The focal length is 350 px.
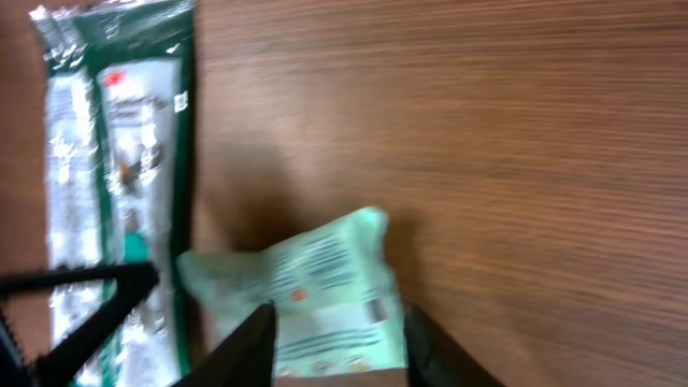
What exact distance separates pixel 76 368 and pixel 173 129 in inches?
5.25

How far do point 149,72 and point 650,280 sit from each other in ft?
0.91

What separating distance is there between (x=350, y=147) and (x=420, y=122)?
3.8 cm

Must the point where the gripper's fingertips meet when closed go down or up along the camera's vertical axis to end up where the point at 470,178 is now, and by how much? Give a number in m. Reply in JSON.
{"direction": "up", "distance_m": 0.041}

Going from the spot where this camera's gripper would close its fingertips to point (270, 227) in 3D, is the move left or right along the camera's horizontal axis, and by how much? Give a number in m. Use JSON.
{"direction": "left", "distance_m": 0.041}

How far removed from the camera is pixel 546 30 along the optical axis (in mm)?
146

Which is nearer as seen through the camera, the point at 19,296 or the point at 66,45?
the point at 19,296

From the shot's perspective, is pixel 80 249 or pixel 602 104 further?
pixel 80 249

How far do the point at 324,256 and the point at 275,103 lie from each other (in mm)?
94

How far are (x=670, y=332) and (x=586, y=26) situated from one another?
0.419 ft

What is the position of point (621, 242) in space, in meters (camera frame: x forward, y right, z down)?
(0.142, 0.116, 0.020)

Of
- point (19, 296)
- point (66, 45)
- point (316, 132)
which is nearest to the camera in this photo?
point (19, 296)

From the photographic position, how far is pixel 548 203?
0.15 meters

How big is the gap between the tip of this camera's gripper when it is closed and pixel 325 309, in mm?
70

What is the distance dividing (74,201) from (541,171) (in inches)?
11.92

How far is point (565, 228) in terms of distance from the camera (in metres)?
0.15

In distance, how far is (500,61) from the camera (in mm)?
154

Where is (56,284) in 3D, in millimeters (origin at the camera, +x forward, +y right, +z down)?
(147, -121, 39)

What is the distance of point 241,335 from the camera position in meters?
0.07

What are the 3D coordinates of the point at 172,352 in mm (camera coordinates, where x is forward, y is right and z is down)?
(227, -110, 105)

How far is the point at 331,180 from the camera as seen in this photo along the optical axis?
18.9cm

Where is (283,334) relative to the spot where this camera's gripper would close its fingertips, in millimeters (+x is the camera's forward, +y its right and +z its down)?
(75, -28, 34)

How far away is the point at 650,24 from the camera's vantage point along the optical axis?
0.13 meters

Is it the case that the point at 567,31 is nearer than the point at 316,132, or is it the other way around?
the point at 567,31

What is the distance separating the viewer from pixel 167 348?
22.8cm

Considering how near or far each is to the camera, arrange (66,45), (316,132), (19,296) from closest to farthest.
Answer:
(19,296), (316,132), (66,45)

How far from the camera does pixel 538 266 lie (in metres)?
0.15
